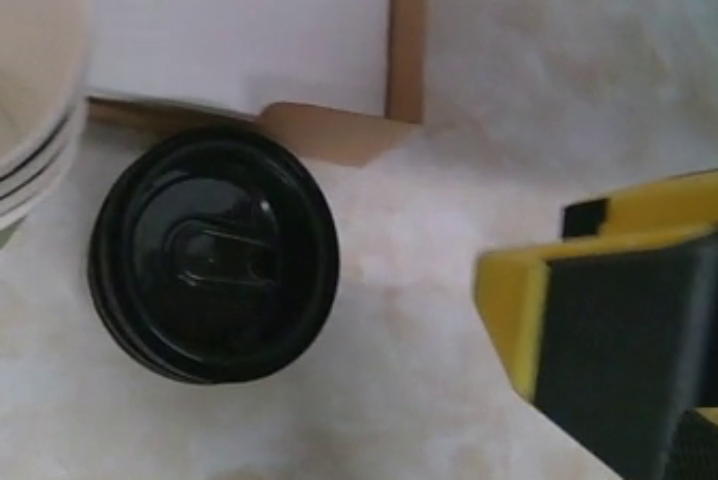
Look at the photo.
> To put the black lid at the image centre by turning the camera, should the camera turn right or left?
Left.
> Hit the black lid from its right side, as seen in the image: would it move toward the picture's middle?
No.
